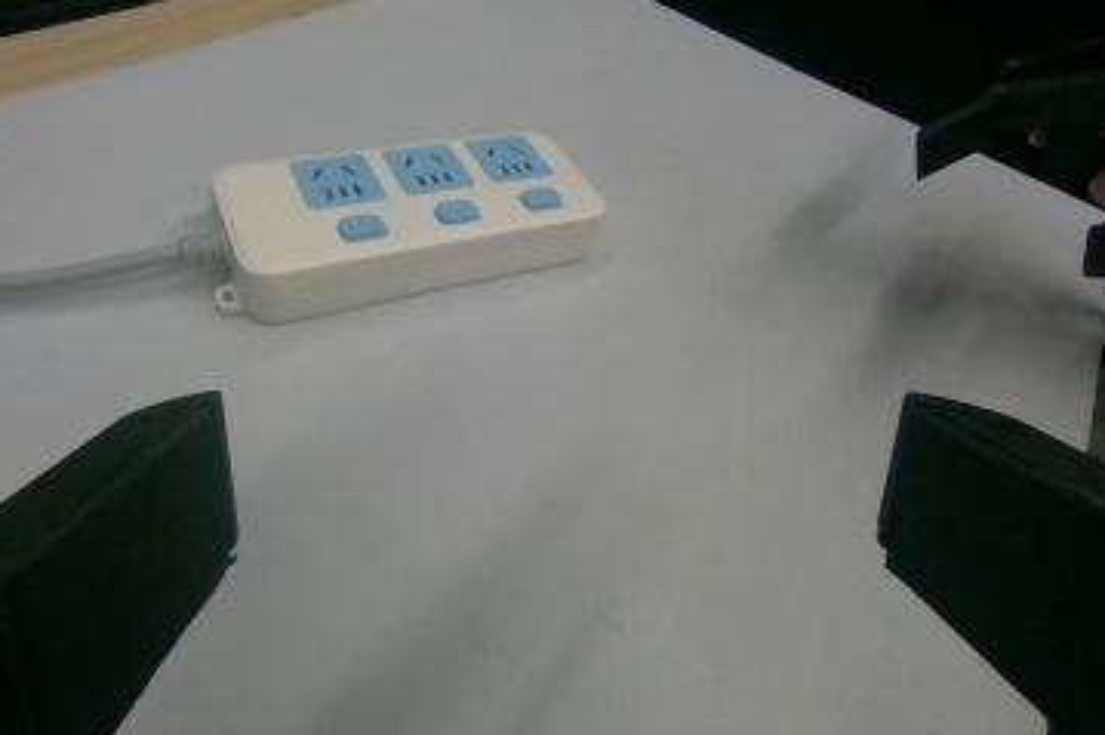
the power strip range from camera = 0.271 m
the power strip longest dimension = 0.164 m
